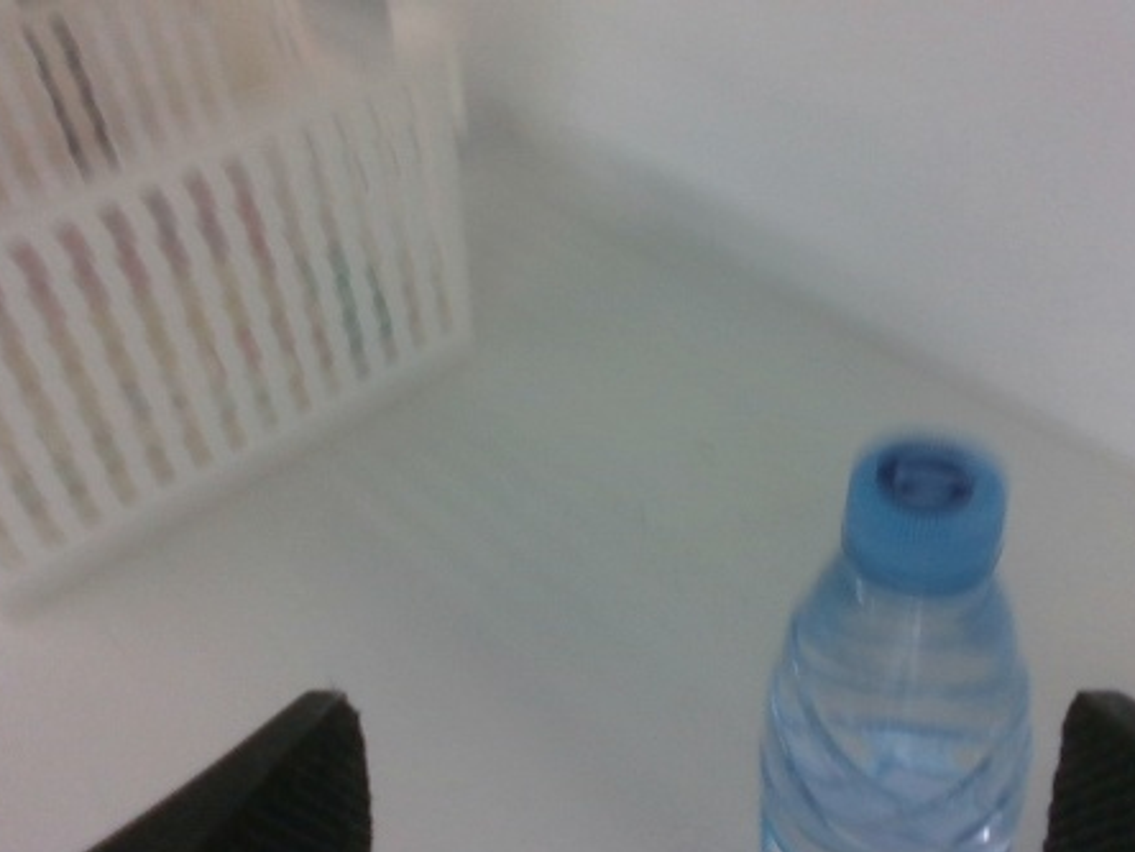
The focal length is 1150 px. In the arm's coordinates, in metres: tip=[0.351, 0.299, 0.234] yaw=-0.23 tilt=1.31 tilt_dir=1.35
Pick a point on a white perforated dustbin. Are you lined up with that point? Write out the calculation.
White perforated dustbin: pixel (175, 305)
Where the gripper would land if it went straight down: below the picture
Error right in the picture ~ -0.186 m
Error up in the picture ~ 0.294 m
Picture right, in the arm's axes = (cos(yaw), sin(yaw)) = (cos(-0.23), sin(-0.23)) = (0.974, -0.228)
Picture up, in the arm's axes = (-sin(yaw), cos(yaw)) = (0.228, 0.974)
Move = error right * picture right + error up * picture up = -0.186 * (0.974, -0.228) + 0.294 * (0.228, 0.974) = (-0.114, 0.329) m
Goal = tip + move = (0.351, 0.299) + (-0.114, 0.329) = (0.237, 0.628) m
Length of the move = sqrt((-0.114)**2 + 0.329**2) = 0.348 m
Lined up (within 0.02 m)? 0.348 >= 0.02, so no
